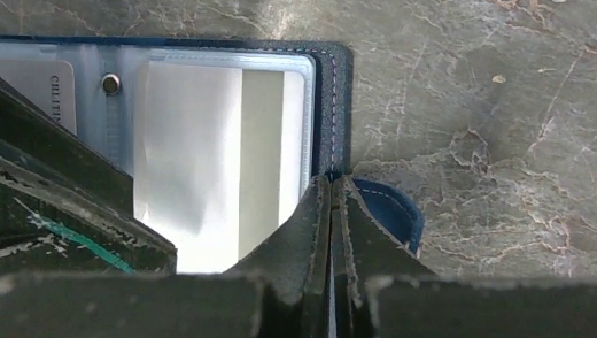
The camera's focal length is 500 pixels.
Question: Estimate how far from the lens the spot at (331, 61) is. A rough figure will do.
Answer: 15cm

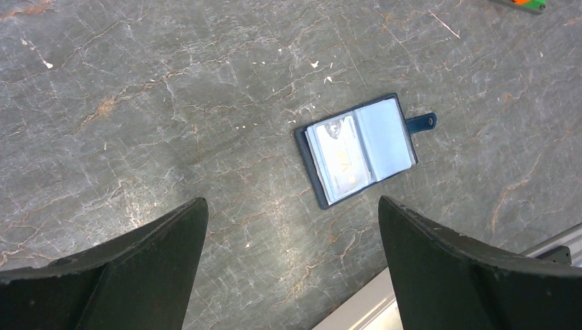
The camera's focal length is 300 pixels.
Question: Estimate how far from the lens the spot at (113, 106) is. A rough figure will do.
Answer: 28cm

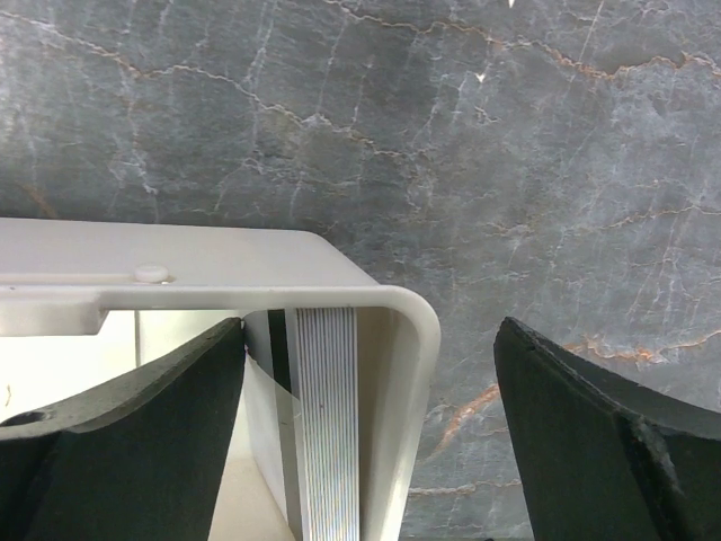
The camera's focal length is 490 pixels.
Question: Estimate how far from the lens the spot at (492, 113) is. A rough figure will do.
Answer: 16cm

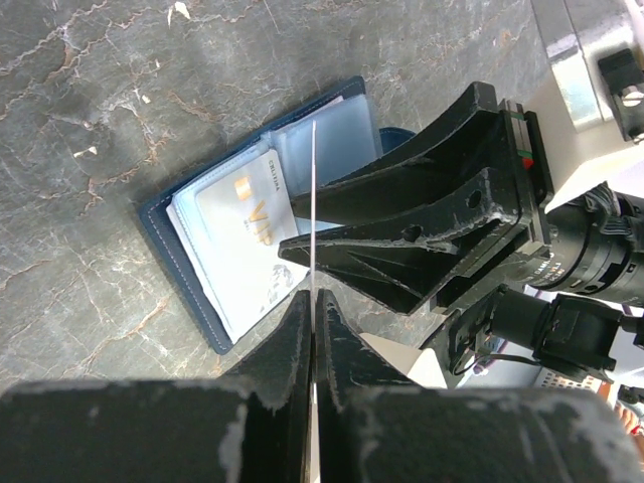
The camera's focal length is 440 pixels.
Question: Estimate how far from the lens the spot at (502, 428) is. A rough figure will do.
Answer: 3cm

